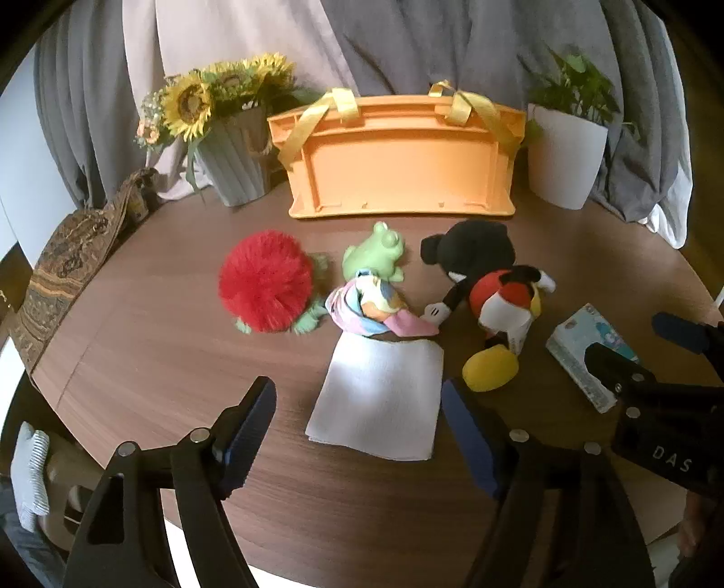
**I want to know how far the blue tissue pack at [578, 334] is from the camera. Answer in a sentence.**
Looking through the camera, the blue tissue pack at [578, 334] is about 14.7 cm away.

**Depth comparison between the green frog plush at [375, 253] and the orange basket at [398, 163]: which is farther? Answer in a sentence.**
Between the green frog plush at [375, 253] and the orange basket at [398, 163], the one lying at greater depth is the orange basket.

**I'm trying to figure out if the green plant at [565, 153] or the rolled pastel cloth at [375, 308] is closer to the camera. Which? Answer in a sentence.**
Of the green plant at [565, 153] and the rolled pastel cloth at [375, 308], the one in front from the camera's view is the rolled pastel cloth.

